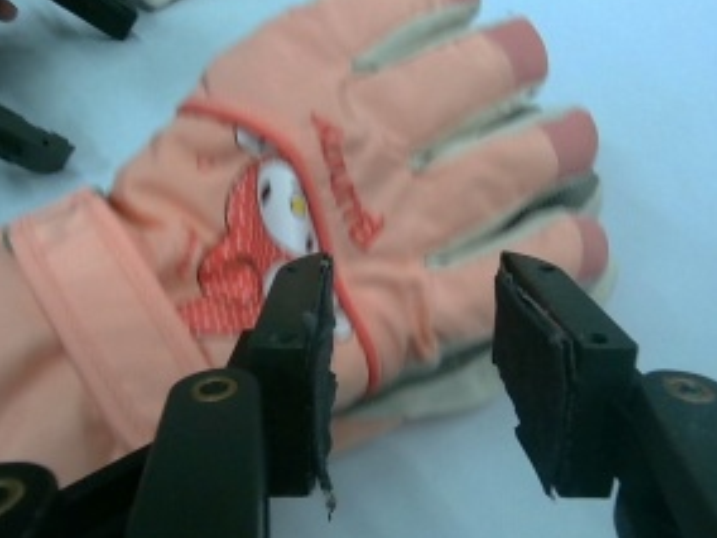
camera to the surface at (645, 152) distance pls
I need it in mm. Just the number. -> 240
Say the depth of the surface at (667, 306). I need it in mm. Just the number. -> 202
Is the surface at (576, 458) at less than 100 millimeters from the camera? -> Yes.
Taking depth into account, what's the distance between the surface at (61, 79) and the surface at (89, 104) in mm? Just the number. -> 28
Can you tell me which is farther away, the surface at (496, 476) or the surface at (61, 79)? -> surface at (61, 79)
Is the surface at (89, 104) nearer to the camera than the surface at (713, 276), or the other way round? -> surface at (713, 276)
